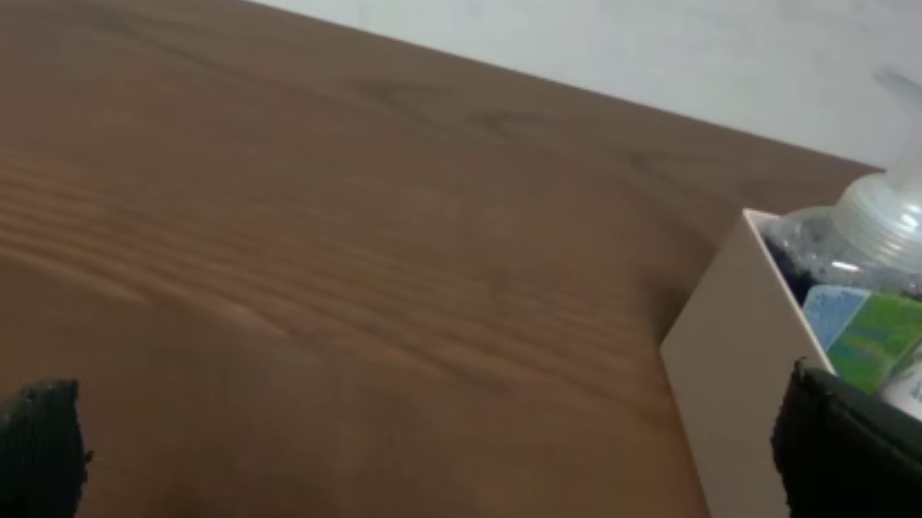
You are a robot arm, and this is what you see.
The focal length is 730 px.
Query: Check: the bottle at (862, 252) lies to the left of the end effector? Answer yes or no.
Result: no
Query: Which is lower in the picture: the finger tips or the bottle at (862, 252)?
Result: In the picture, the finger tips appear lower than the bottle at (862, 252).
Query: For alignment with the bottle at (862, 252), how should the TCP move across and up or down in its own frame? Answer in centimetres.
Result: Move the gripper 17.5 centimetres right and 8.7 centimetres down.
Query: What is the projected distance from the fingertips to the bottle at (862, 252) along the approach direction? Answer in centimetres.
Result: Around 16.7 centimetres forward.
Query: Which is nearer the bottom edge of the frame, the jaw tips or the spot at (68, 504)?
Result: The spot at (68, 504) is nearer the bottom of the frame than the jaw tips.
